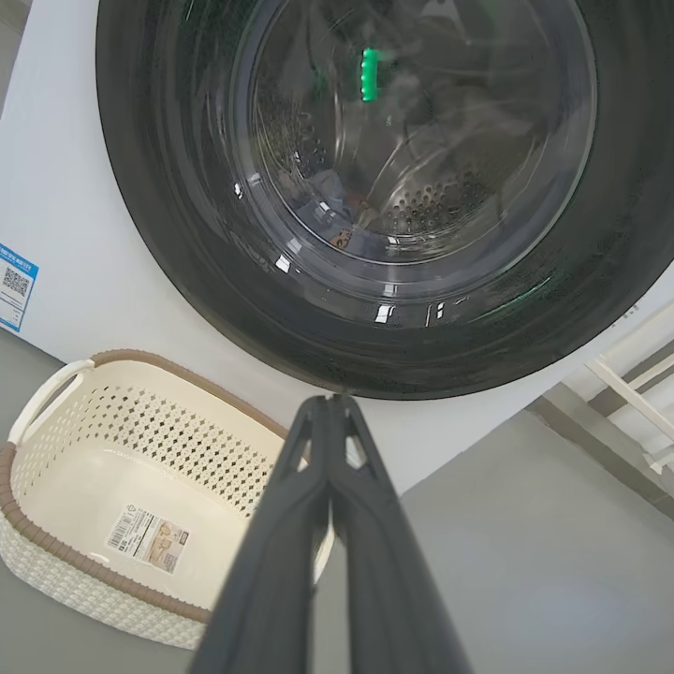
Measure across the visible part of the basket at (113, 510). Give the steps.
Real span: about 23.0 cm
Opposite edges: (72, 608), (176, 366)
Span in pixels = sqrt((176 - 72)^2 + (608 - 366)^2) = 263 px
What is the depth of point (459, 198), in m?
0.413
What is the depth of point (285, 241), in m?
0.432
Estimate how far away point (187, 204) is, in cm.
38.4
